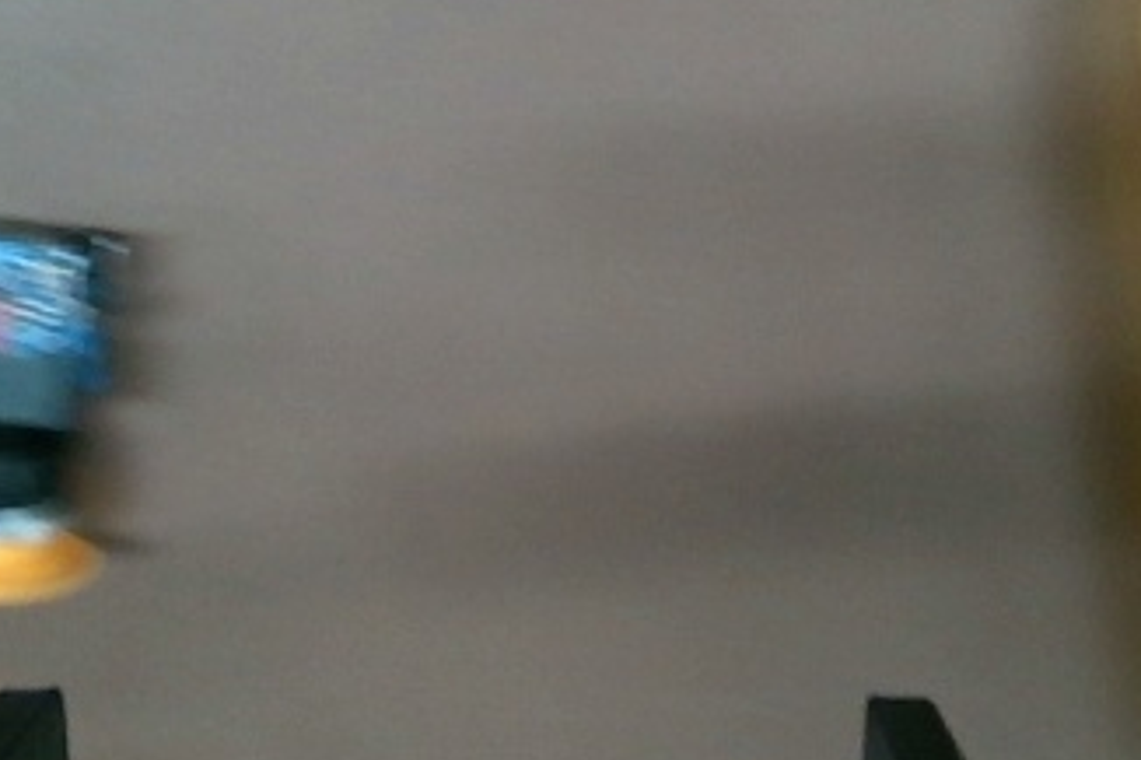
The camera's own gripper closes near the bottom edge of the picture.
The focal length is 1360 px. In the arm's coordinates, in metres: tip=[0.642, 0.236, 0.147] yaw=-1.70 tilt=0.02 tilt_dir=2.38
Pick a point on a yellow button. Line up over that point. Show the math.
Yellow button: pixel (1, 404)
Going straight down, the gripper lands at: (522, 407)
Error right in the picture ≈ -0.108 m
Error up in the picture ≈ 0.010 m
Picture right, in the arm's axes = (cos(yaw), sin(yaw)) = (cos(-1.70), sin(-1.70)) = (-0.129, -0.992)
Picture up, in the arm's axes = (-sin(yaw), cos(yaw)) = (0.992, -0.129)
Move = error right × picture right + error up × picture up = -0.108 × (-0.129, -0.992) + 0.010 × (0.992, -0.129) = (0.024, 0.106) m
Goal = tip + move = (0.642, 0.236) + (0.024, 0.106) = (0.666, 0.342) m
Distance to move = √(0.024² + 0.106²) = 0.109 m
Lined up before the move (within 0.02 m)? 0.109 ≥ 0.02, so no
